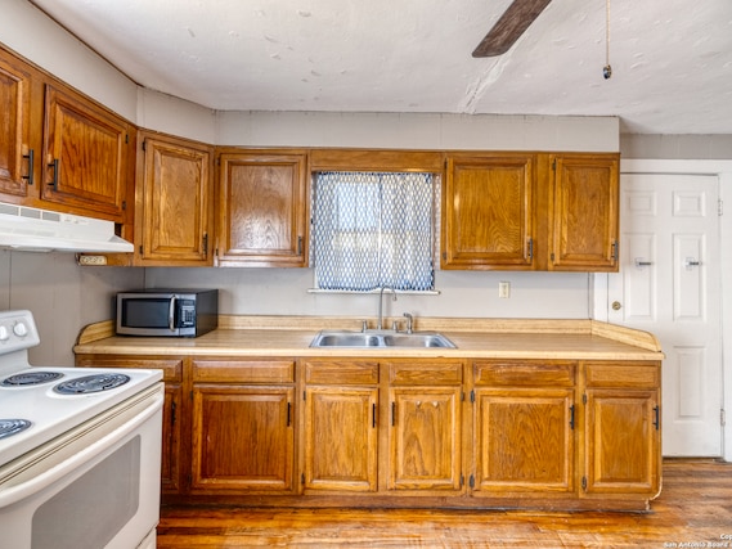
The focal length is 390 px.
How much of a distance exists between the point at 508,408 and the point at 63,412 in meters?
1.89

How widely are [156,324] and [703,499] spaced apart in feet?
10.7

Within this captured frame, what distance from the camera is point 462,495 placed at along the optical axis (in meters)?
2.04

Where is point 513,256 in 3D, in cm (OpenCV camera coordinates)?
(90, -11, 236)

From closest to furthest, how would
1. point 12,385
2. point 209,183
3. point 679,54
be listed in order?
1. point 12,385
2. point 679,54
3. point 209,183

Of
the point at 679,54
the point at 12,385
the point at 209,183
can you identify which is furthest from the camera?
the point at 209,183

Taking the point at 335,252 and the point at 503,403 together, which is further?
the point at 335,252

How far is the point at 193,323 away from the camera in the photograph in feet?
7.21

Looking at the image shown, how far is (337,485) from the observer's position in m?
2.01

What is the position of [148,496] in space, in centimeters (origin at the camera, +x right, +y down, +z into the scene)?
(-82, 84, 145)

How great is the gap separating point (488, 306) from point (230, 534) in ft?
6.45

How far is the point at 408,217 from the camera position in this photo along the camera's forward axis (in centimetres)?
257

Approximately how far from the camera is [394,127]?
241 cm

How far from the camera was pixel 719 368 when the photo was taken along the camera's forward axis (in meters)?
2.67

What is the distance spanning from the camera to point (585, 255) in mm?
2353

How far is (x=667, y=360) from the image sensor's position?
8.76 feet

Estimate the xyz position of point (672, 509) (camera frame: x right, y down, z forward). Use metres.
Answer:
(1.66, 1.27, 2.11)

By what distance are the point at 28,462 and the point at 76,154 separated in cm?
131

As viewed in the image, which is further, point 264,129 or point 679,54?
point 264,129

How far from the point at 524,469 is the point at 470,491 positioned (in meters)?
0.31

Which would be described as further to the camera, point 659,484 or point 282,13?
point 659,484

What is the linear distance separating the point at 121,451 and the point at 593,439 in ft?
7.10

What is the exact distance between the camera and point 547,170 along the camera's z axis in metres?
2.37
